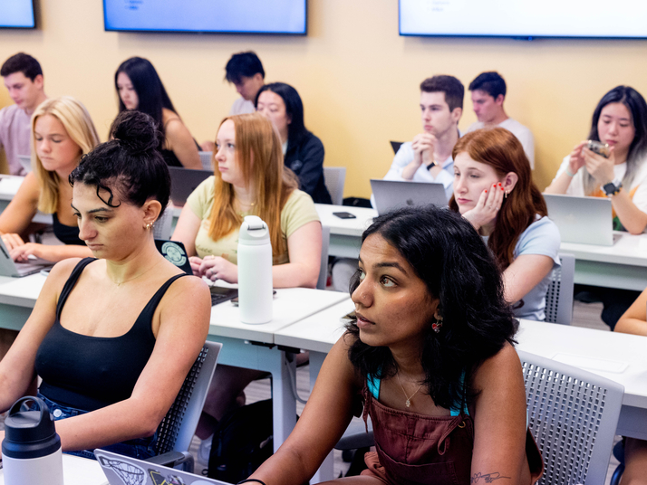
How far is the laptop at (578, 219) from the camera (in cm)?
321.5
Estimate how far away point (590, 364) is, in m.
2.004
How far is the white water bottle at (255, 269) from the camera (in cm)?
220.5
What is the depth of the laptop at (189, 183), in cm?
365.4
